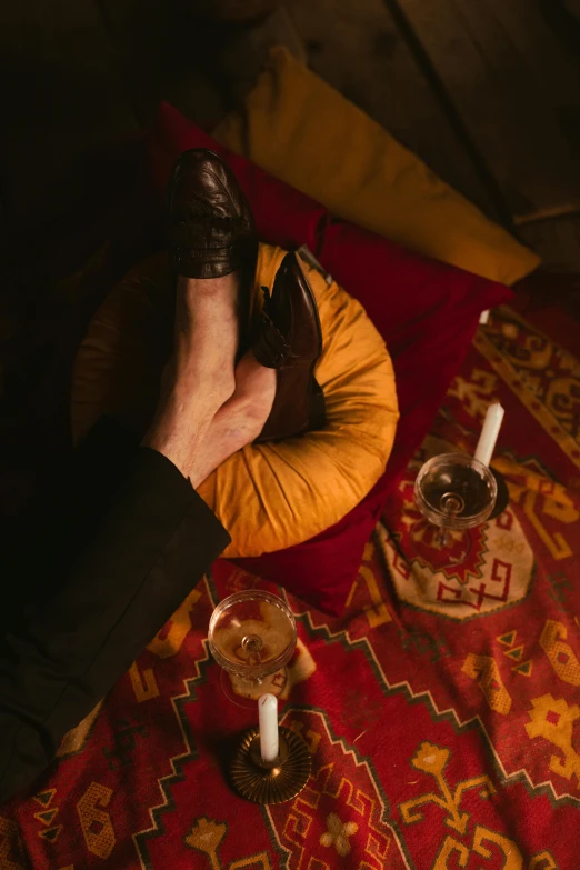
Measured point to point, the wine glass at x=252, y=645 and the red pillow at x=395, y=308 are 0.5 m apart.
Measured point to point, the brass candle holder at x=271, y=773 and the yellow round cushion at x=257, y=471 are 0.3 m apart.
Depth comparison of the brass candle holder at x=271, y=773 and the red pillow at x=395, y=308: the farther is the red pillow.
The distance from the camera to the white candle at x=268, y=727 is 1.2 m.
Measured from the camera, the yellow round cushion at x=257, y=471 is 1.4 m away.
